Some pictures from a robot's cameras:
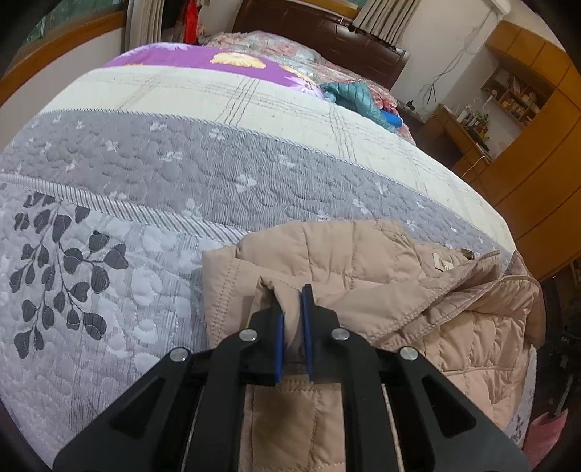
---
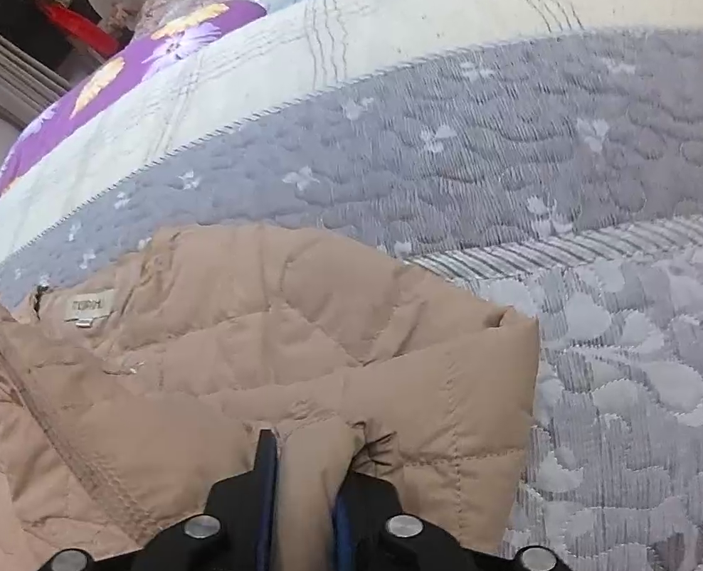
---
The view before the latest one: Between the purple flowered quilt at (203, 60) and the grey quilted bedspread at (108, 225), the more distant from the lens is the purple flowered quilt.
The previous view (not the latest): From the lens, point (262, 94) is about three hundred twenty-four millimetres away.
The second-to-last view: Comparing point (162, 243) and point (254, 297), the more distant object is point (162, 243).
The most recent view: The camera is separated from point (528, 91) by two hundred twenty-four millimetres.
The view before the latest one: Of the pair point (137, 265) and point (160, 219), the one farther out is point (160, 219).
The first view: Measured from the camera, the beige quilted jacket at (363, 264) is one hundred seventy-eight millimetres away.
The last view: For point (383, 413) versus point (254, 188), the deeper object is point (254, 188).
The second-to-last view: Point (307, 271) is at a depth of one hundred fifty-nine millimetres.
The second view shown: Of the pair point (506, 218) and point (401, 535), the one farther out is point (506, 218).
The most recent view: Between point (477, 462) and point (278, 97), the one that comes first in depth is point (477, 462).
